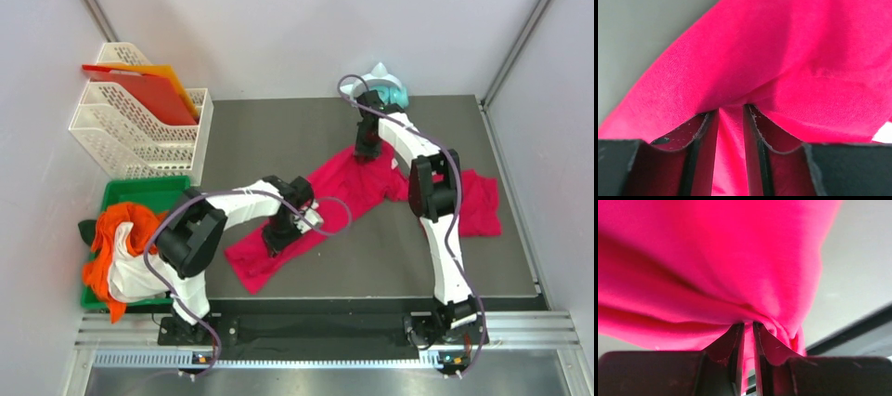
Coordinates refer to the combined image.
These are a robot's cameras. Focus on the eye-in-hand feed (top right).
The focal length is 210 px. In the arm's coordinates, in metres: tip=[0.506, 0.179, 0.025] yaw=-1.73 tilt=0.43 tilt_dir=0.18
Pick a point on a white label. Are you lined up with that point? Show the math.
White label: pixel (889, 132)
Going straight down, the gripper lands at: (729, 100)
Offset right in the picture ≈ 0.117 m
Offset up in the picture ≈ -0.019 m
Picture right, in the arm's axes = (cos(yaw), sin(yaw)) = (cos(-1.73), sin(-1.73)) = (-0.159, -0.987)
Picture up, in the arm's axes = (-sin(yaw), cos(yaw)) = (0.987, -0.159)
Move = offset right × picture right + offset up × picture up = 0.117 × (-0.159, -0.987) + (-0.019) × (0.987, -0.159) = (-0.037, -0.112) m
Goal = tip + move = (0.506, 0.179) + (-0.037, -0.112) = (0.469, 0.067) m
Distance to move = √((-0.037)² + (-0.112)²) = 0.118 m
Lined up (within 0.02 m)? 0.118 ≥ 0.02, so no
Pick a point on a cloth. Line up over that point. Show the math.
Cloth: pixel (787, 50)
Going straight down, the gripper lands at: (729, 100)
Offset right in the picture ≈ 0.034 m
Offset up in the picture ≈ 0.044 m
Picture right, in the arm's axes = (cos(yaw), sin(yaw)) = (cos(-1.73), sin(-1.73)) = (-0.159, -0.987)
Picture up, in the arm's axes = (-sin(yaw), cos(yaw)) = (0.987, -0.159)
Move = offset right × picture right + offset up × picture up = 0.034 × (-0.159, -0.987) + 0.044 × (0.987, -0.159) = (0.038, -0.041) m
Goal = tip + move = (0.506, 0.179) + (0.038, -0.041) = (0.544, 0.138) m
Distance to move = √(0.038² + (-0.041)²) = 0.056 m
Already lined up (within 0.02 m)? 0.056 ≥ 0.02, so no
